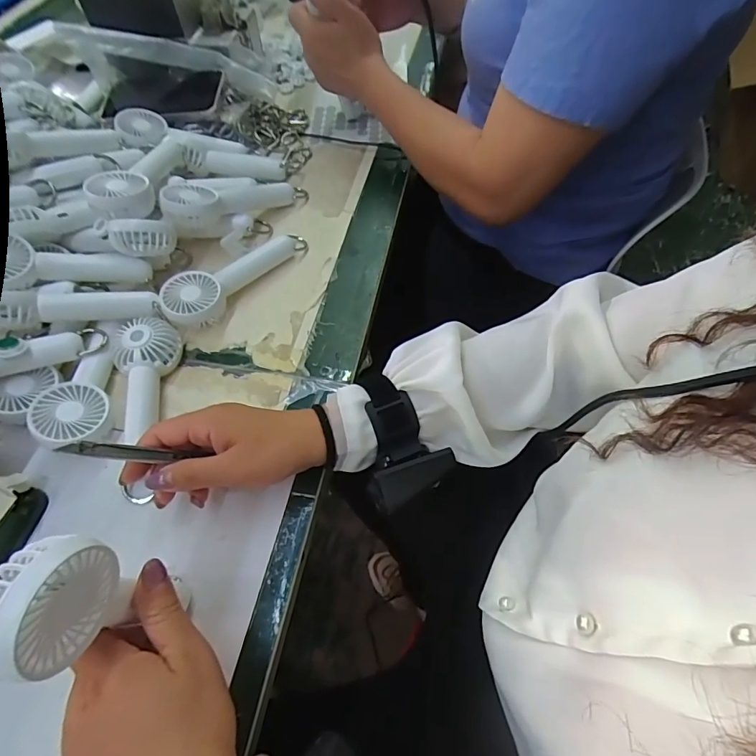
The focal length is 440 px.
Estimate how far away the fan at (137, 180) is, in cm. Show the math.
Opposite edges: (87, 202), (185, 149)
Real size ~ 11.8 cm
Apparent size = sqrt((185 - 87)**2 + (202 - 149)**2) = 111 px
Distance from the camera = focal length * real size / apparent size = 440 * 11.8 / 111 = 46.8 cm
